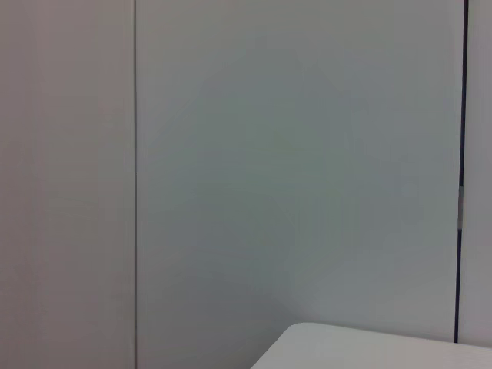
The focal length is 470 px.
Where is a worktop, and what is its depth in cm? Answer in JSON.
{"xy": [369, 350], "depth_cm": 50.4}
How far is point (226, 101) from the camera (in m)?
0.579
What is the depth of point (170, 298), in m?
0.633
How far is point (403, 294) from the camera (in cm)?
52.8
